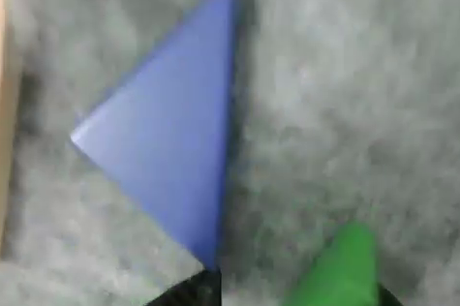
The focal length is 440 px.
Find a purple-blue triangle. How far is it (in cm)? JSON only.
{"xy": [155, 137], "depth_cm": 9.2}
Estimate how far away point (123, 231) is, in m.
0.113
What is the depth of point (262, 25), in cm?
8.8
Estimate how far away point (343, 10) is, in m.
0.086
